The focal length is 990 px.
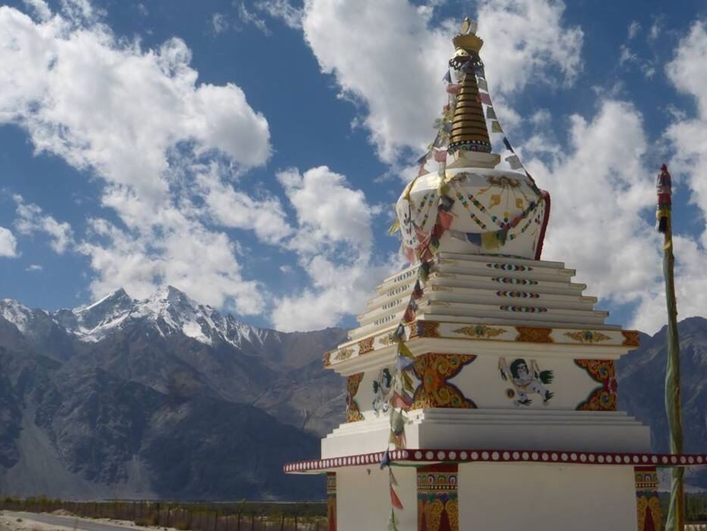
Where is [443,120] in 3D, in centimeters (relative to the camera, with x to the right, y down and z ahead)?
(174, -280, 1927)

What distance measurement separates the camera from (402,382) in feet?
51.9

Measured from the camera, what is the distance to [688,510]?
64.5 meters

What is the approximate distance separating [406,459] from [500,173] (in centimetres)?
655

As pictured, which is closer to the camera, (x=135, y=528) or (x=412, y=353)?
(x=412, y=353)

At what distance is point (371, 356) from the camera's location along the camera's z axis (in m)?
18.0

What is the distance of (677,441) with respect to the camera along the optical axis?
44.1 ft

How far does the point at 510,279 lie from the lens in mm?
17615

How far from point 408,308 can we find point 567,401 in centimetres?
323

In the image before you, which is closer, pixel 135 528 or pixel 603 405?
pixel 603 405

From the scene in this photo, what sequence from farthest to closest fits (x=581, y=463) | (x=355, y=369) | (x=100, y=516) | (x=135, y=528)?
(x=100, y=516)
(x=135, y=528)
(x=355, y=369)
(x=581, y=463)

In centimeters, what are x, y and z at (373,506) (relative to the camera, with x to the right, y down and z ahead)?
(35, 421, 1741)

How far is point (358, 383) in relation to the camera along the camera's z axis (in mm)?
19016

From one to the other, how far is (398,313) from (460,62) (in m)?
5.81

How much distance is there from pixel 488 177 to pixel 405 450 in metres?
6.16

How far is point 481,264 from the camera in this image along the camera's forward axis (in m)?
17.7

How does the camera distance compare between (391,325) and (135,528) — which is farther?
(135,528)

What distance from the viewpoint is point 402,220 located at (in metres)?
19.7

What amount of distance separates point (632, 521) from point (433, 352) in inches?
173

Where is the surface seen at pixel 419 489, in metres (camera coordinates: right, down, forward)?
(1.03, 3.49, 15.49)

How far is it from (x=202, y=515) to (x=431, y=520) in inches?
1716

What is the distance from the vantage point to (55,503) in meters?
79.5

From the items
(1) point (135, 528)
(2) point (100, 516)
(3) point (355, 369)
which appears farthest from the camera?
(2) point (100, 516)
